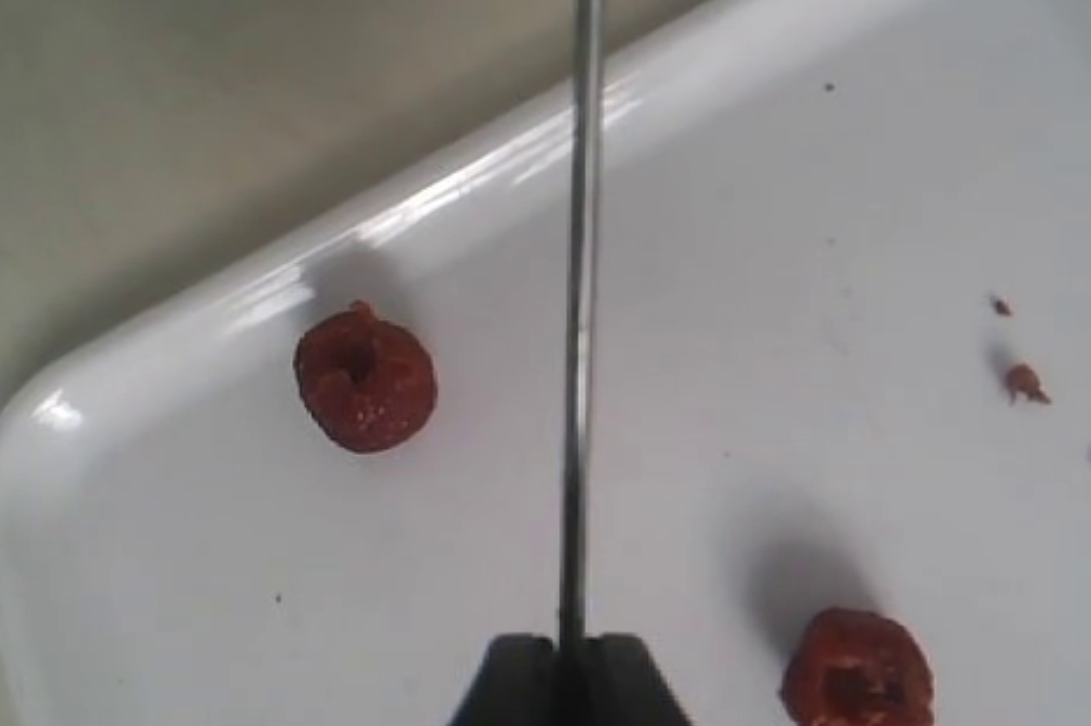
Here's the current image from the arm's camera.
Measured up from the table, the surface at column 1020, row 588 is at 0cm.
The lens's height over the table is 21cm.
